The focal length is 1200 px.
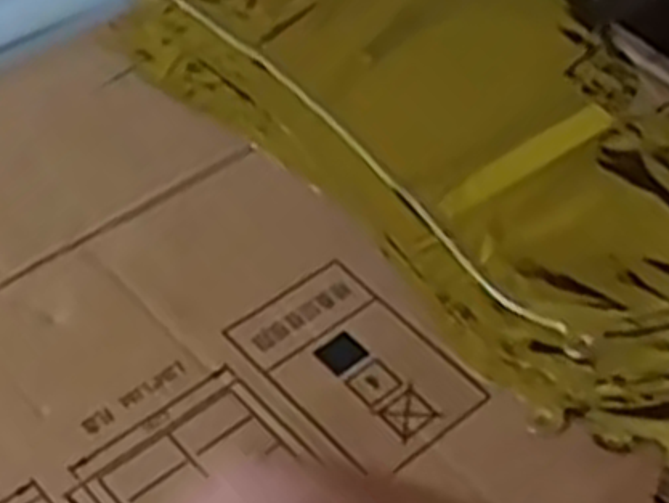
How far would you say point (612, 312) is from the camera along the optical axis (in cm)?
52.6

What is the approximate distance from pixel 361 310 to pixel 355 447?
6.7 centimetres

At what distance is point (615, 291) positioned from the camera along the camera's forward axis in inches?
20.92

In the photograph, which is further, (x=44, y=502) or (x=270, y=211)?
(x=270, y=211)

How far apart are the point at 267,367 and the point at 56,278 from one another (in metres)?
0.097

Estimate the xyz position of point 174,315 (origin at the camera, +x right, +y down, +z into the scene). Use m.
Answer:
(-0.067, 0.027, 0.500)

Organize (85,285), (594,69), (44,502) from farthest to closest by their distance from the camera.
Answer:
(594,69) → (85,285) → (44,502)

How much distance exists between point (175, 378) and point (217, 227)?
89 mm

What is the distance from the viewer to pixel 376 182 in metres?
0.559

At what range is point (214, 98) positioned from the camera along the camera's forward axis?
0.594 metres

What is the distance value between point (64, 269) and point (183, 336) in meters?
0.060

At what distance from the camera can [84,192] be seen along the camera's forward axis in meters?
0.539

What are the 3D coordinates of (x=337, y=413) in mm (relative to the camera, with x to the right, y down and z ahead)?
(1, 63, 476)

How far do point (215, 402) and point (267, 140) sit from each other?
0.511ft

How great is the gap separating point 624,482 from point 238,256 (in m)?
0.184

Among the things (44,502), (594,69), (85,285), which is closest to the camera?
(44,502)

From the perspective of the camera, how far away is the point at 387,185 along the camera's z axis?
1.833 feet

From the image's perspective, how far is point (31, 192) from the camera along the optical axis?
0.535 metres

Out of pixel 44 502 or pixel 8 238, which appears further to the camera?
pixel 8 238

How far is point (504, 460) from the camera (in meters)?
0.470

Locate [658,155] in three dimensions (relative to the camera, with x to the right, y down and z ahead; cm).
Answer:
(16.0, -4.8, 61.4)

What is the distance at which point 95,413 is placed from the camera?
0.460m

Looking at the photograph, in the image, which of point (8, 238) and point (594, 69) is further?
point (594, 69)
